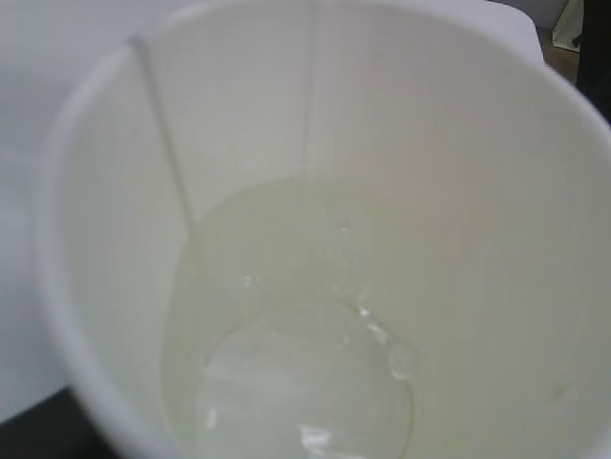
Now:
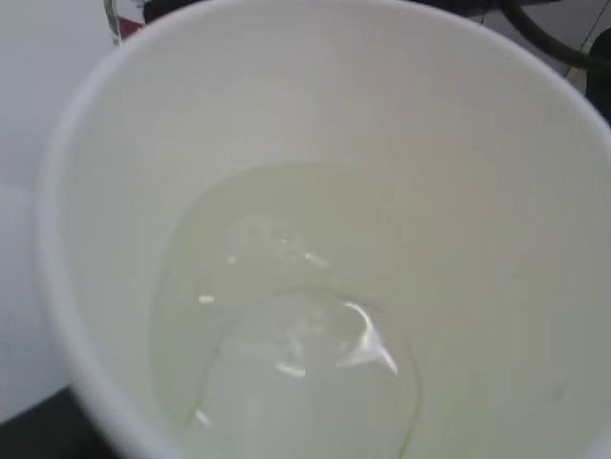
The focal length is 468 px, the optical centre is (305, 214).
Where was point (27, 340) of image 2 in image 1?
[4, 295]
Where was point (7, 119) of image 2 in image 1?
out of view
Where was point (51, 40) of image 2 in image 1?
out of view
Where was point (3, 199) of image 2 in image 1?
out of view
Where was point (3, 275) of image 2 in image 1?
out of view
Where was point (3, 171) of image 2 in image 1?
out of view
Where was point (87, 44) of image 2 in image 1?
out of view
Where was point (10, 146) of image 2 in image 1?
out of view
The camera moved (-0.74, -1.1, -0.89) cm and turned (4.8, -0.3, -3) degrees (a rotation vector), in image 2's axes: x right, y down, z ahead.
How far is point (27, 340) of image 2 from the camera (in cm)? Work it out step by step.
In image 1: (4, 295)
Lens distortion: small
Without the rotation = (4, 295) rotated by (-4.8, 0.3, 3) degrees = (-2, 320)
Parallax in x = -2 - 27 = -29 px
Pixels from centre = -2 - 305 = -307 px
Depth = (focal length · move right - pixels from centre · move ahead) / parallax = (468 · (-0.74) - (-307) · (-0.89)) / (-29) = (-346.32 - 273.23) / (-29) = -619.55 / (-29) = 21.4 cm
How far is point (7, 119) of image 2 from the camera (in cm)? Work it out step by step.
In image 1: out of view, so can't triangulate
Estimated depth ≈ 30.4 cm
